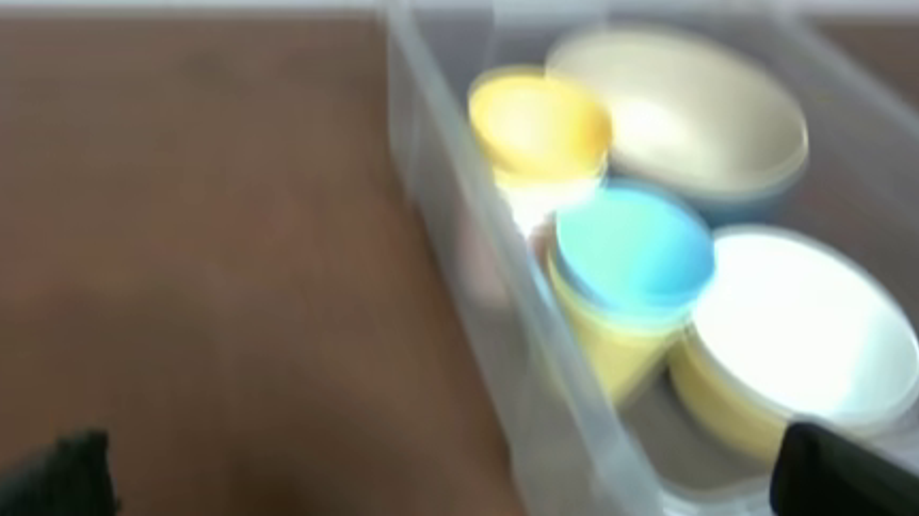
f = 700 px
- What's the left-right separation from the fingertips to the container @ x=645, y=500?
- right by 0.065 m
- What's the left-right separation from the fingertips to the yellow cup @ x=625, y=350?
- right by 0.088 m
- What's the left-right separation from the fingertips to the yellow bowl @ x=540, y=118?
- right by 0.058 m
